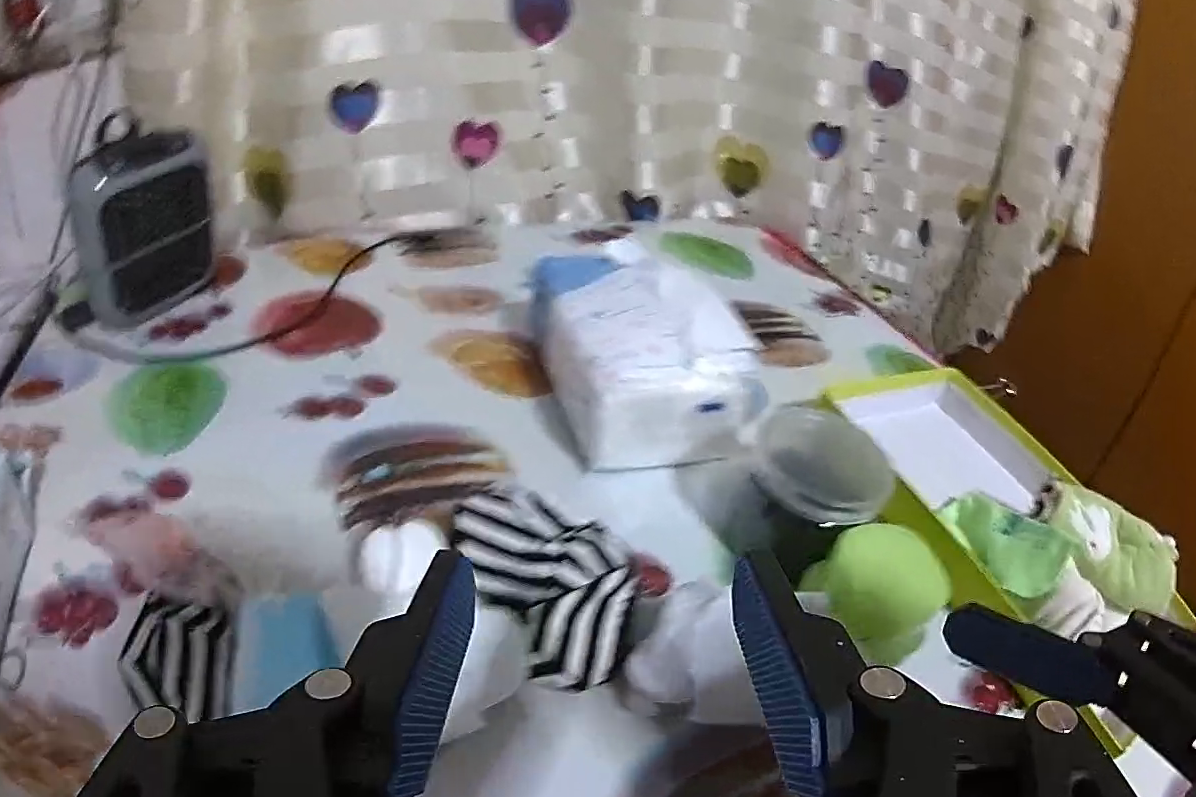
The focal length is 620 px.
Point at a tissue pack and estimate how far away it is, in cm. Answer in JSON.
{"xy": [652, 346], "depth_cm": 30.0}
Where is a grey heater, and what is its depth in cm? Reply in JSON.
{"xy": [142, 226], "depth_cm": 32.3}
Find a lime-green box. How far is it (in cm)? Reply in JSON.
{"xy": [912, 386], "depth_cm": 40.4}
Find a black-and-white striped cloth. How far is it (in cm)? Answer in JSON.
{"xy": [547, 576], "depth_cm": 22.4}
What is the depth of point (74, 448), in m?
0.260
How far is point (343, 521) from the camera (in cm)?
26.8
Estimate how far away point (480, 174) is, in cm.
55.4
